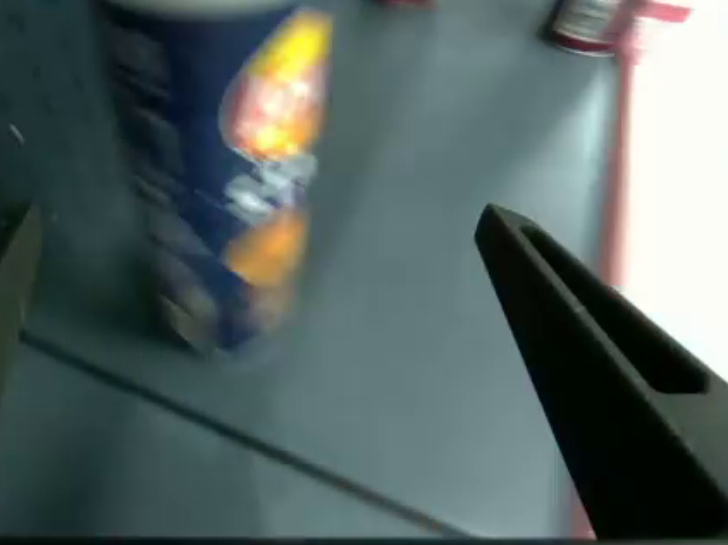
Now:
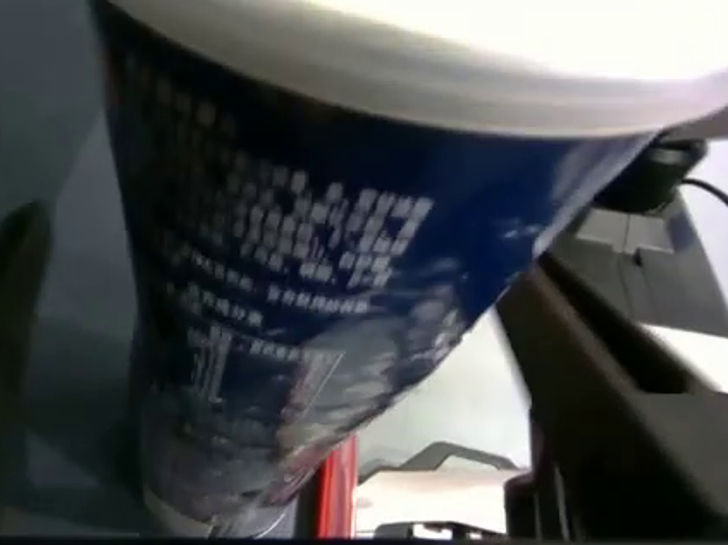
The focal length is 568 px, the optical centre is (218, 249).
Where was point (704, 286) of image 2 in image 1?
out of view
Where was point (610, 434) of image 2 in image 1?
on the gripper
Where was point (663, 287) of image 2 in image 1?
out of view
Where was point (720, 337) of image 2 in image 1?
out of view
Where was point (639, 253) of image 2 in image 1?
out of view
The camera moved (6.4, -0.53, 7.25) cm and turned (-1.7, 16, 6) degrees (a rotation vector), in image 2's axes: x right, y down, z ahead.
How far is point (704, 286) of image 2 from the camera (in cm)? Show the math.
Same point in image 1: out of view, so can't triangulate
Depth ≈ 47.6 cm
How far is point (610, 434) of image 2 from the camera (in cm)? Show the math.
Same point in image 1: it moves with the camera, so can't triangulate
Depth ≈ 8.3 cm
